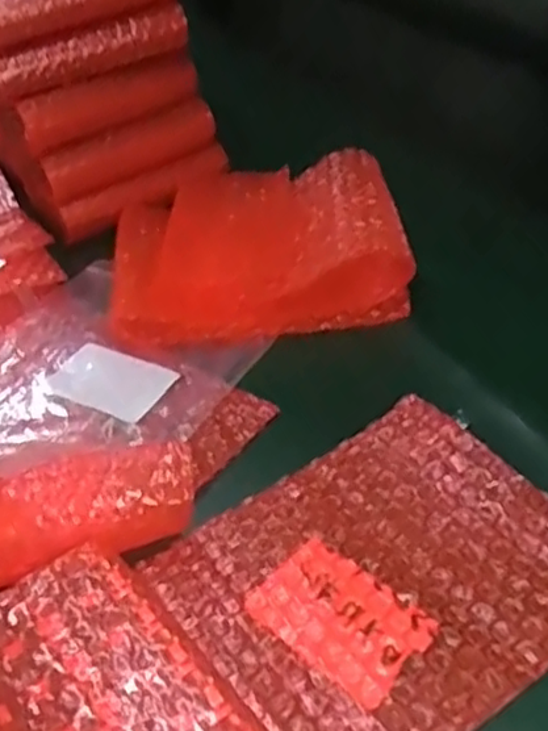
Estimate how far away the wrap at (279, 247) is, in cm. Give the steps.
Edges: (110, 301), (415, 262)
Physical size ~ 21.0 cm
Apparent size = sqrt((415 - 110)**2 + (301 - 262)**2) = 307 px
Focal length ~ 800 px
Distance = focal length * physical size / apparent size = 800 * 21.0 / 307 = 54.7 cm
